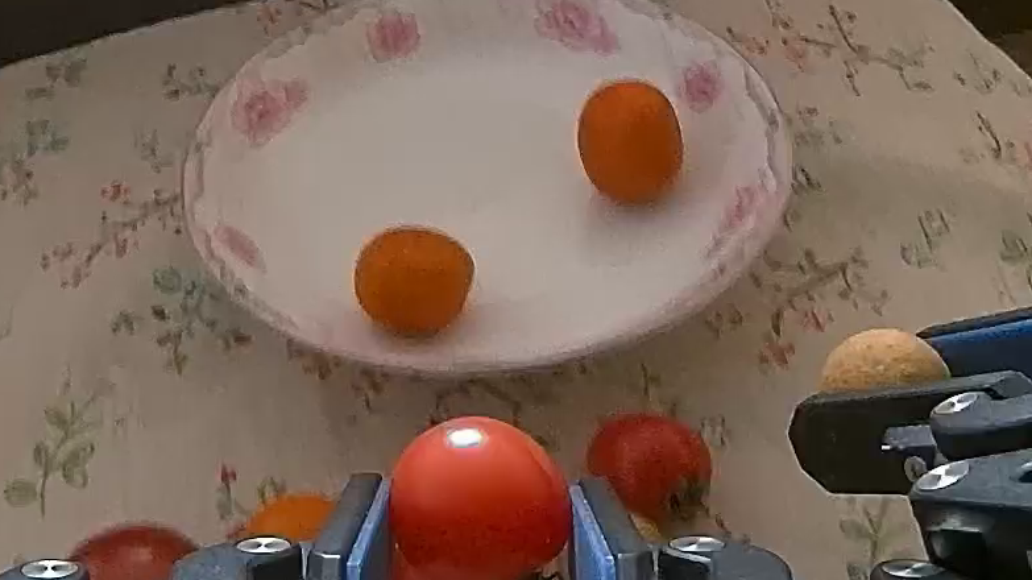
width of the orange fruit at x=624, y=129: 3.1 centimeters.
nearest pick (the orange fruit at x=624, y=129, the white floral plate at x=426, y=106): The orange fruit.
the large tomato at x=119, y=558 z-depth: 19.5 centimeters.
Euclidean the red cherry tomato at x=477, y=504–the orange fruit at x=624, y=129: 16.7 centimeters.
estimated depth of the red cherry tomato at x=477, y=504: 14.0 centimeters.
